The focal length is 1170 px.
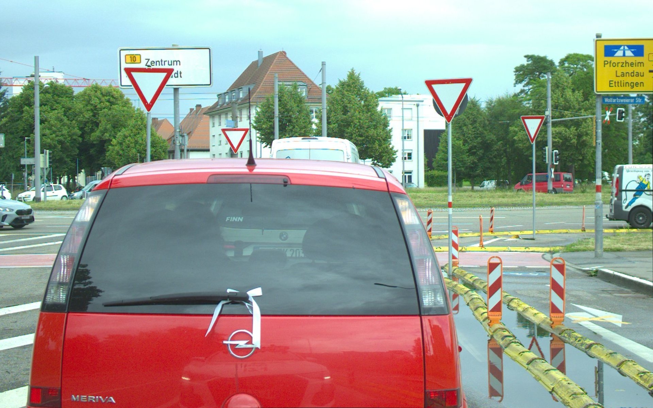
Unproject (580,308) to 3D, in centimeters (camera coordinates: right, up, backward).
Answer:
(320, -135, -1455)

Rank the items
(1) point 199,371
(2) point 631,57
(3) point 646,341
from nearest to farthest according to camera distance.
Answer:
(1) point 199,371
(3) point 646,341
(2) point 631,57

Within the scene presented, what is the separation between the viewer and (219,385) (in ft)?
12.8

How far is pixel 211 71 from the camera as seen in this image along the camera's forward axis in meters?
23.2

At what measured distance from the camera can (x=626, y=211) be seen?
34.9 m

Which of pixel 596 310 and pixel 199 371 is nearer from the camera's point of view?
pixel 199 371

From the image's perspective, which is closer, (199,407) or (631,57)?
(199,407)

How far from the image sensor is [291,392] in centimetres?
393

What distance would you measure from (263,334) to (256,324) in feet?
0.39

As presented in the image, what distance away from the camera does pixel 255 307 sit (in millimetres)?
3962

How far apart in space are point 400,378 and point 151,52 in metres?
19.8

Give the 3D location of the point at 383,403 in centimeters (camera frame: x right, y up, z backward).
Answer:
(20, -68, -392)

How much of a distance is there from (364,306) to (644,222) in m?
32.3

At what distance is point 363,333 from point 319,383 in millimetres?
224

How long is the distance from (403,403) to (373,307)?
0.34m

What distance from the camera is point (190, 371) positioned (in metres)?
3.91

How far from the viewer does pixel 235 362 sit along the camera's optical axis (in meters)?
3.90

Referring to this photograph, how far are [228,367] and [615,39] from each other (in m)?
20.8

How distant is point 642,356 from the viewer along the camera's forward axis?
10.6m

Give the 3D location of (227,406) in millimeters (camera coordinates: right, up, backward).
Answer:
(-325, -690, -3915)

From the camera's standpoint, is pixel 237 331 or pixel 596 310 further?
pixel 596 310

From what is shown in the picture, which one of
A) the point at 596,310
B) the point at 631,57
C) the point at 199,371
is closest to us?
the point at 199,371

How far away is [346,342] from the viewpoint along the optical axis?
3.96 m
